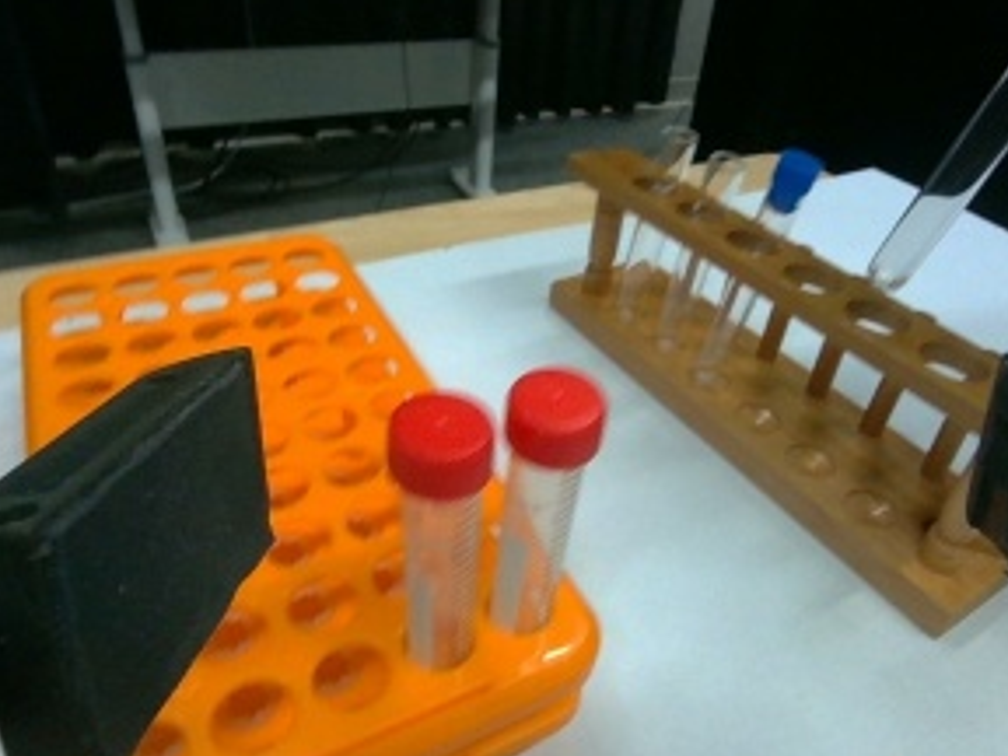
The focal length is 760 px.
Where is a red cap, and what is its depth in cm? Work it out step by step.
Pixel: (558, 407)
Endpoints: (556, 369), (556, 467)
Apparent size = 467 - 369 = 98 px
True size ≈ 2.1 cm
Depth = focal length × true size / apparent size = 760 × 2.1 / 98 = 16.3 cm
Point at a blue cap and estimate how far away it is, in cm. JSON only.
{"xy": [799, 169], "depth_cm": 28.0}
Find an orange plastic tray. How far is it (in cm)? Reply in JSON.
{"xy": [306, 694], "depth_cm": 17.2}
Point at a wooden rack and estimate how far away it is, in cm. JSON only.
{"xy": [873, 488], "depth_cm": 29.7}
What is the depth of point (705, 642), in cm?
25.1
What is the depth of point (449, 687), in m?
0.177
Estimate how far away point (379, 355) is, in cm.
28.1
